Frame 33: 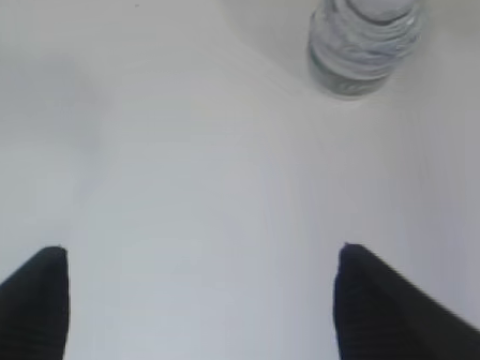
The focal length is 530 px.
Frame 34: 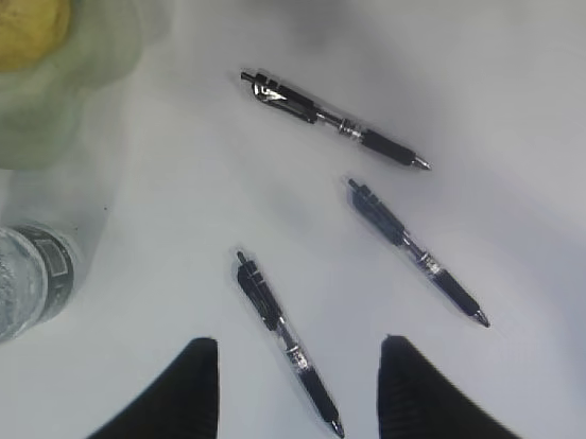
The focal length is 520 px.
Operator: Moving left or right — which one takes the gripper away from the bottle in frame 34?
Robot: right
